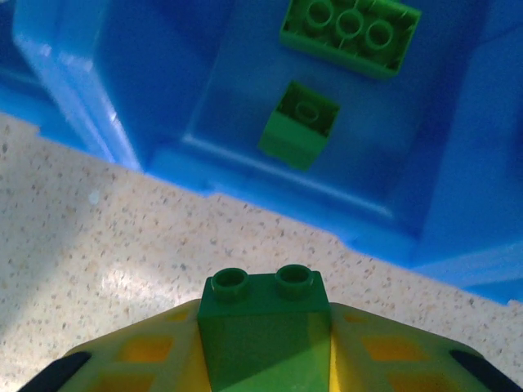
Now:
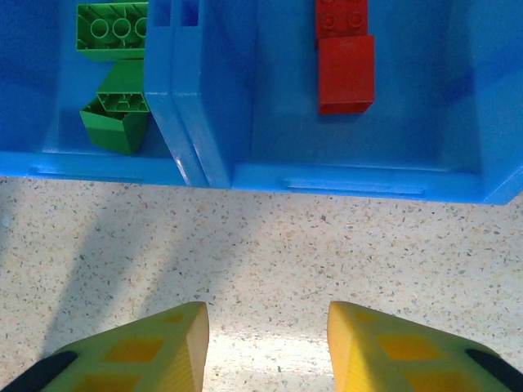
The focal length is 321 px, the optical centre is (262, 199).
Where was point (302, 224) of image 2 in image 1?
[447, 302]
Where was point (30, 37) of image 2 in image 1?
out of view
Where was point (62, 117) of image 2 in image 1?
[214, 99]
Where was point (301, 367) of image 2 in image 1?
out of view
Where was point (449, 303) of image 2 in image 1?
out of view
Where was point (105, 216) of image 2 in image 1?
[228, 230]
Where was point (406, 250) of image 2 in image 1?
out of view
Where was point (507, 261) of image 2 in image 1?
out of view
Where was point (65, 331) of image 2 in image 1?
hidden
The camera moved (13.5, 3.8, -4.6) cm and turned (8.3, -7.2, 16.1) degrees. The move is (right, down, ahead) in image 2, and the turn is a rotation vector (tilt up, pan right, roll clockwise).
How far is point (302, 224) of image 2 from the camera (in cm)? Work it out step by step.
In image 1: (447, 302)
Lens distortion: small
Corrected for the turn = (447, 302) rotated by (-8.3, 7.2, -16.1) degrees = (549, 297)
Parallax in x = 549 - 302 = 247 px
Pixels from centre = 549 - 262 = 287 px
Depth = (focal length · move right - pixels from centre · move ahead) / parallax = (321 · 13.5 - 287 · (-4.6)) / 247 = (4333.5 - (-1320.2)) / 247 = 5653.7 / 247 = 22.9 cm
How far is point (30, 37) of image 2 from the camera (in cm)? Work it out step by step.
In image 1: out of view, so can't triangulate
Depth by eye ≈ 21.0 cm
